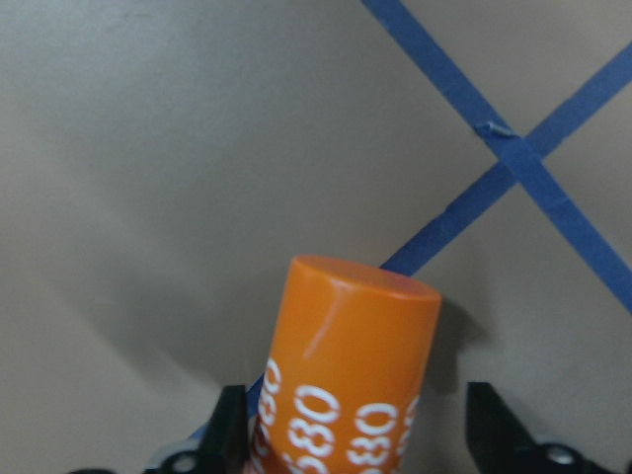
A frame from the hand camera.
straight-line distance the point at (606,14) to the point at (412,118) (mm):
74
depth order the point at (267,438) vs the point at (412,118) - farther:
point at (412,118)
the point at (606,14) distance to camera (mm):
154
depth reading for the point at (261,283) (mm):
165
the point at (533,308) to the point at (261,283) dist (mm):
98
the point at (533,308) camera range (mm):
163
